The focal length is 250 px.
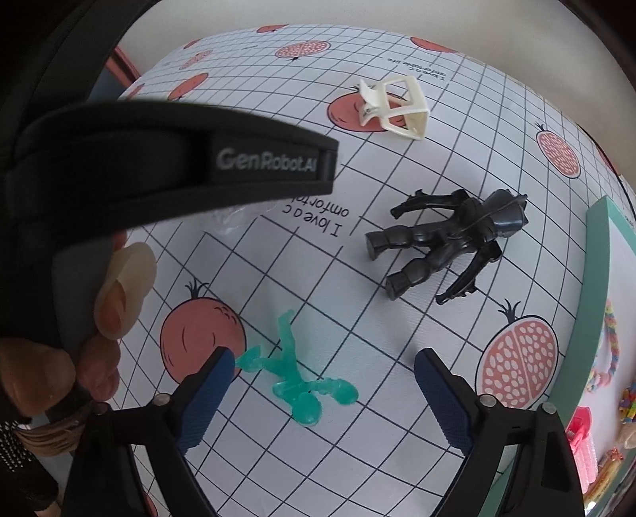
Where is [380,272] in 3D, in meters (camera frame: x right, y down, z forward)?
(0.031, -0.004, 0.130)

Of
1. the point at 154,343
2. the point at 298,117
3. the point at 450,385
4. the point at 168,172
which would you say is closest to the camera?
the point at 168,172

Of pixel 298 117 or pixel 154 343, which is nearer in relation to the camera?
pixel 154 343

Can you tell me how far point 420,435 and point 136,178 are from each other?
15.0cm

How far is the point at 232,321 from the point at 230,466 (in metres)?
0.098

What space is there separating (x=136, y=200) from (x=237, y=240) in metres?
0.128

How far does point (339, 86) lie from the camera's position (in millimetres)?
173

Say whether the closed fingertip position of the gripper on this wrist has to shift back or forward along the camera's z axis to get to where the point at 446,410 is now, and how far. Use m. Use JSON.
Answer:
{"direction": "back", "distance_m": 0.055}

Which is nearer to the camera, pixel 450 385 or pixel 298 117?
pixel 450 385

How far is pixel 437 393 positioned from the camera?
0.084m

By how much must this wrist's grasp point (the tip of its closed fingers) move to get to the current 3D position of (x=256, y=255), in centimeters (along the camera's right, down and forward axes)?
(-4.1, -5.1, 1.4)

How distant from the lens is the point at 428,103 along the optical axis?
155 millimetres

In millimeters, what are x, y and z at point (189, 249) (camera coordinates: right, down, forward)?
(-95, -22, 154)

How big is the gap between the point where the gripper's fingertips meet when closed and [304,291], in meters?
0.033

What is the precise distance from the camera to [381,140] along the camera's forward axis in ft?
0.494

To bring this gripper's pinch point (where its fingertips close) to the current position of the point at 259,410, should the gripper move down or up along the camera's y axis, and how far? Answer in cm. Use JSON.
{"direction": "down", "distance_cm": 3.7}

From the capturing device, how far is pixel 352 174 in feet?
0.482

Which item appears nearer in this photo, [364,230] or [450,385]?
[450,385]

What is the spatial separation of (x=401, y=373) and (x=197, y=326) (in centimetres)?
12.4

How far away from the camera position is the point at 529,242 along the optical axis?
0.118 m

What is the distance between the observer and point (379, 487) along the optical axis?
10.1 centimetres

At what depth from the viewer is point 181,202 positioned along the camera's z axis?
3.3 cm

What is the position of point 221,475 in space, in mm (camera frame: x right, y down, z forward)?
(-67, 129, 114)

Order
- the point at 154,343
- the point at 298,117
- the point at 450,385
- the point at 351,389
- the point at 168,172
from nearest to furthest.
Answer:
1. the point at 168,172
2. the point at 450,385
3. the point at 351,389
4. the point at 154,343
5. the point at 298,117

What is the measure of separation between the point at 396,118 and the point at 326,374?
0.187 m

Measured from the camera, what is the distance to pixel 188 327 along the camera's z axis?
14.0cm

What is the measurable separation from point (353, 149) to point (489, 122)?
13.5cm
